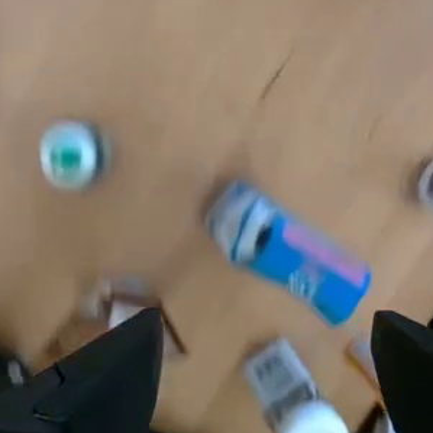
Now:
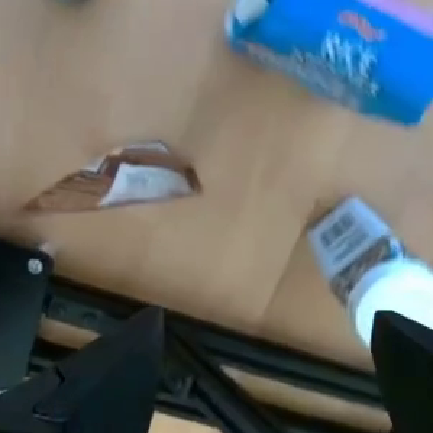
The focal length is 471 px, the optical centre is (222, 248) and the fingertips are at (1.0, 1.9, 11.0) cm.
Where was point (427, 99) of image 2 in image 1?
[346, 316]
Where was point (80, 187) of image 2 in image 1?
[82, 330]
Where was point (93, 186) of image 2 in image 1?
[97, 328]
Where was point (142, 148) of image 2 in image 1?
[129, 292]
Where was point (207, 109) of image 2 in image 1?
[180, 259]
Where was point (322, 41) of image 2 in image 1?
[289, 275]
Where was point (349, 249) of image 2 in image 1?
[279, 387]
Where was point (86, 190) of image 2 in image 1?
[91, 332]
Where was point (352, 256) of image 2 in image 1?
[281, 394]
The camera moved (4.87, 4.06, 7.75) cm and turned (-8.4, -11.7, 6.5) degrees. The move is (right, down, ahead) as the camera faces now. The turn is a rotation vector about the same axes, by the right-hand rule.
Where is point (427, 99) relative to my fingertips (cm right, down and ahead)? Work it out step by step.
In image 1: (346, 316)
Lens distortion: small
Without the rotation = (346, 316) rotated by (8.4, 11.7, -6.5) degrees = (458, 228)
Disparity in y = 228 - 99 = 129 px
Pixels from centre = 228 - 248 = -20 px
Depth = (focal length * move down - pixels from centre * move ahead) / disparity = (471 * 4.06 - (-20) * 7.75) / 129 = (1912.26 - (-155)) / 129 = 2067.26 / 129 = 16.0 cm
Right of the camera = (x - centre x) * depth / focal length = (427 - 222) * 16.0 / 471 = 7.0 cm
Down from the camera = (y - centre y) * depth / focal length = (99 - 248) * 16.0 / 471 = -5.1 cm
Offset = (right, down, depth) - fingertips = (7.0, -5.1, 16.0) - (1.0, 1.9, 11.0) = (6.0, -7.0, 5.0) cm
Between the fingers? no
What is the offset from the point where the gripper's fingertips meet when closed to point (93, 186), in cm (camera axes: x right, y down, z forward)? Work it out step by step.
In image 1: (97, 328)
Lens distortion: small
Without the rotation = (97, 328) rotated by (8.4, 11.7, -6.5) degrees = (203, 264)
Disparity in x = 203 - 93 = 110 px
Pixels from centre = 203 - 222 = -19 px
Depth = (focal length * move right - pixels from centre * move ahead) / disparity = (471 * 4.87 - (-19) * 7.75) / 110 = (2293.77 - (-147.25)) / 110 = 2441.02 / 110 = 22.2 cm
Right of the camera = (x - centre x) * depth / focal length = (93 - 222) * 22.2 / 471 = -6.1 cm
Down from the camera = (y - centre y) * depth / focal length = (186 - 248) * 22.2 / 471 = -2.9 cm
Offset = (right, down, depth) - fingertips = (-6.1, -2.9, 22.2) - (1.0, 1.9, 11.0) = (-7.1, -4.8, 11.2) cm
Between the fingers? no
